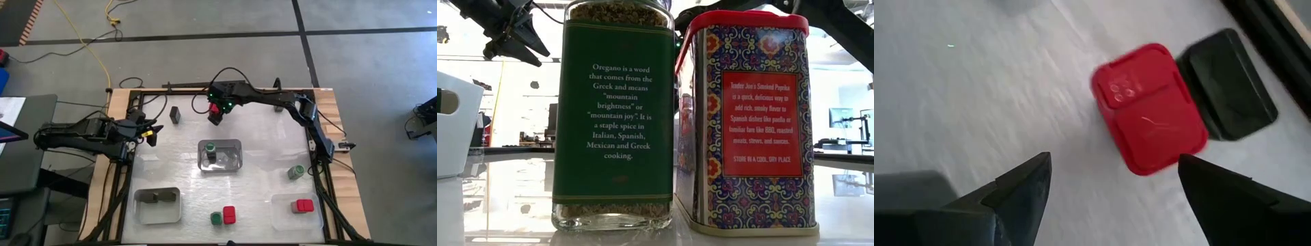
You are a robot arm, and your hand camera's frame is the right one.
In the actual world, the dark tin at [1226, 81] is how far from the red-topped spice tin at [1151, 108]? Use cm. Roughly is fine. 4 centimeters
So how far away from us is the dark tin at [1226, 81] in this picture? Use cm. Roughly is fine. 11 centimeters
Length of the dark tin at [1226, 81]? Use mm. 55 millimeters
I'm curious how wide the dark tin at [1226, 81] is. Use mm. 33 millimeters
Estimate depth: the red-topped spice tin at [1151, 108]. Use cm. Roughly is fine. 12 centimeters
